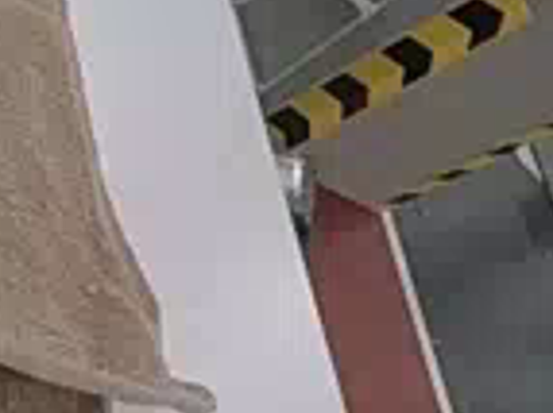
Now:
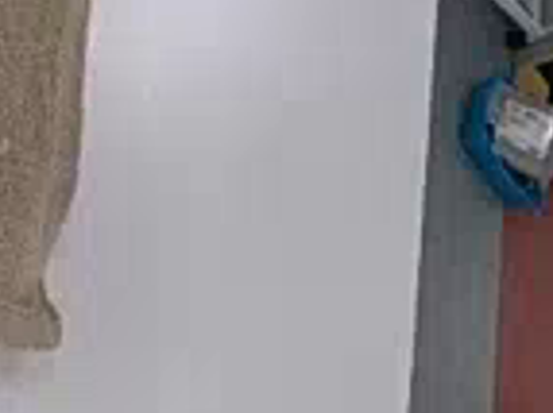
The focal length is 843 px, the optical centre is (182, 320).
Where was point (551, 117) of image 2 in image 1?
[295, 160]
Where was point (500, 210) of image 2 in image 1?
hidden
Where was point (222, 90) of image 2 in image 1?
[139, 219]
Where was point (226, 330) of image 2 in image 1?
out of view
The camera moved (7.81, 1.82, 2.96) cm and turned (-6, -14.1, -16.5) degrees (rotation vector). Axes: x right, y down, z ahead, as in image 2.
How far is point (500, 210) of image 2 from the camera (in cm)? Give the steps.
In image 1: hidden, so can't triangulate
Estimated depth: about 215.2 cm
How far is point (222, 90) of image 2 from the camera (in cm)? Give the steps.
In image 1: (139, 219)
Lens distortion: small
Without the rotation = (139, 219) rotated by (6, 14.1, 16.5) degrees = (392, 148)
Parallax in x = 392 - 222 = 170 px
Pixels from centre = 392 - 182 = 210 px
Depth = (focal length * move right - pixels from centre * move ahead) / parallax = (843 * 7.81 - 210 * 2.96) / 170 = (6583.83 - 621.6) / 170 = 5962.23 / 170 = 35.1 cm
